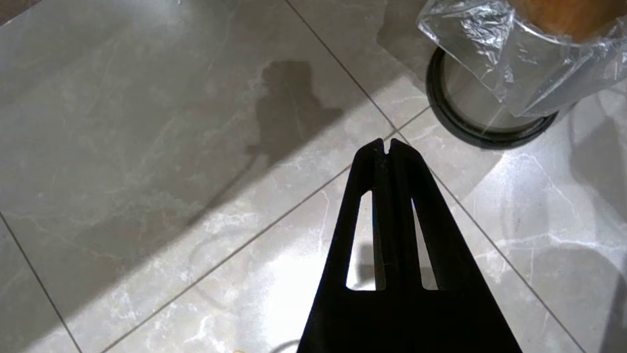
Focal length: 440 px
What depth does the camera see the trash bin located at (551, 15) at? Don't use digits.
Sixty-three centimetres
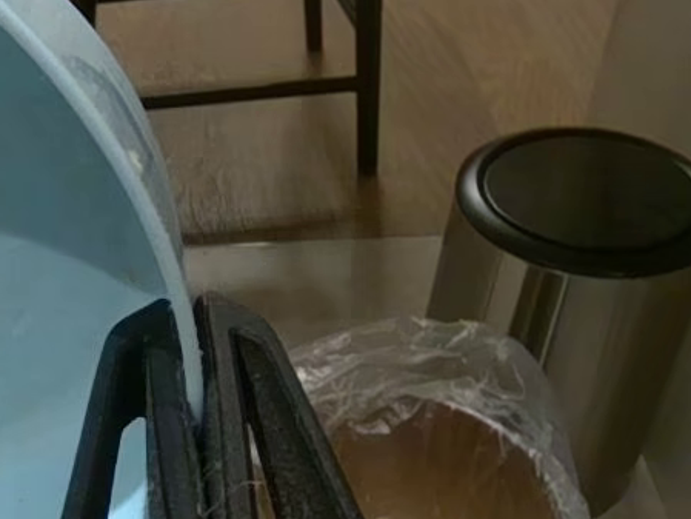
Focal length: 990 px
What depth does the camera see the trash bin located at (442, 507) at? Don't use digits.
Seventy-two centimetres
